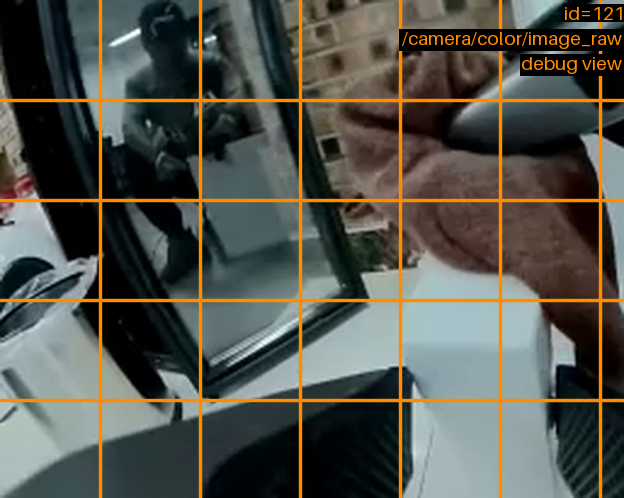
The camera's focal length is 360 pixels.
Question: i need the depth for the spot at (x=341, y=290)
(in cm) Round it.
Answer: approximately 80 cm

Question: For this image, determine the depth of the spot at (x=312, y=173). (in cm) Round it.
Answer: approximately 69 cm

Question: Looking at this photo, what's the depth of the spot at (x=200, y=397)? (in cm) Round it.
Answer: approximately 77 cm

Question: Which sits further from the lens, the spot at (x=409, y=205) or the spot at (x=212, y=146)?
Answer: the spot at (x=212, y=146)

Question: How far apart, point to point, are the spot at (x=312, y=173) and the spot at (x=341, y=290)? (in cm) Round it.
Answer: approximately 25 cm

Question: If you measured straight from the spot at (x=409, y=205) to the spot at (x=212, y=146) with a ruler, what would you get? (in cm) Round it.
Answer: approximately 60 cm

